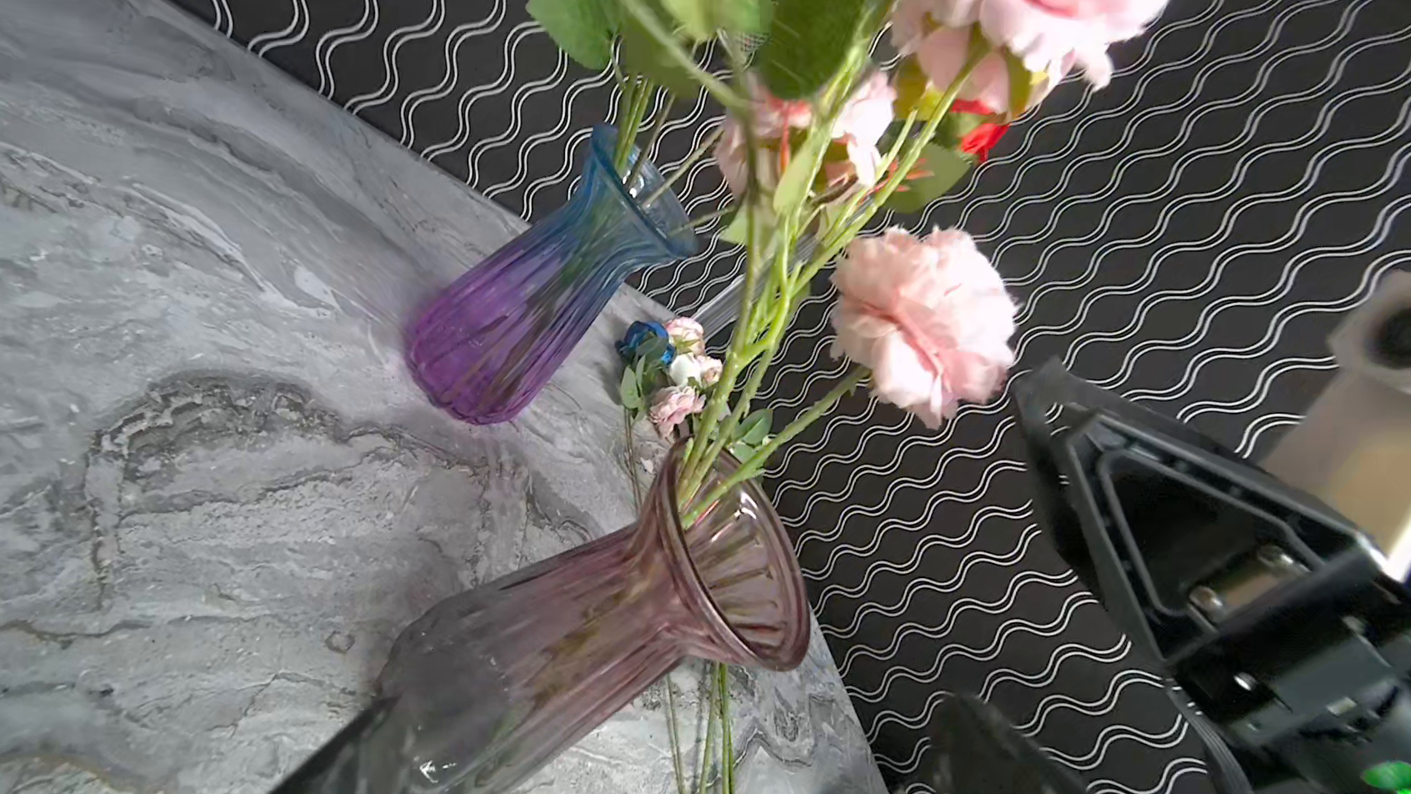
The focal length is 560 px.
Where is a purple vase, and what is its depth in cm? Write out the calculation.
Location: (506, 322)
Opposite edges: (440, 406), (659, 173)
Apparent size = √((659 − 440)² + (406 − 173)²) = 320 px
Real size ≈ 22.8 cm
Distance from the camera = focal length × real size ÷ apparent size = 560 × 22.8 ÷ 320 = 39.9 cm
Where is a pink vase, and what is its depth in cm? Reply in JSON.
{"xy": [528, 655], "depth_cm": 24.9}
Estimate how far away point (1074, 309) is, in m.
0.69
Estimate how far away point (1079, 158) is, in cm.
72.7
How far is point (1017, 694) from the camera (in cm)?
65.1
